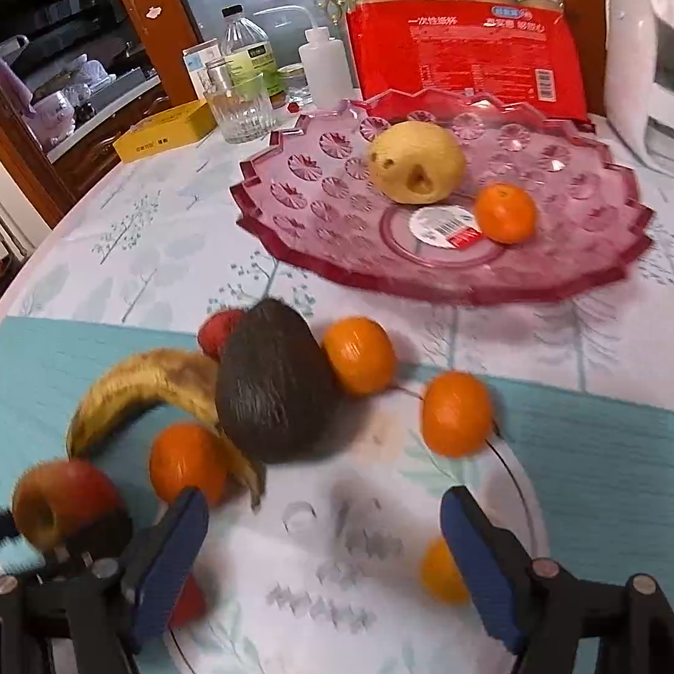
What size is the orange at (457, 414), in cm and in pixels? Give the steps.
True size ≈ 3.7 cm
Edges: (457, 371), (457, 457)
Size in pixels = 457 − 371 = 86 px
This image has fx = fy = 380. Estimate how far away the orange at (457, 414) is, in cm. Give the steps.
Distance from the camera = focal length × true size / size in pixels = 380 × 3.7 / 86 = 16.3 cm
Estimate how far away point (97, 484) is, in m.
0.171
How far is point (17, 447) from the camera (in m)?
0.247
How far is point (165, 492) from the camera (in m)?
0.167
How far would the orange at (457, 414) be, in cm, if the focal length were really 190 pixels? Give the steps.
Distance from the camera = focal length × true size / size in pixels = 190 × 3.7 / 86 = 8.2 cm
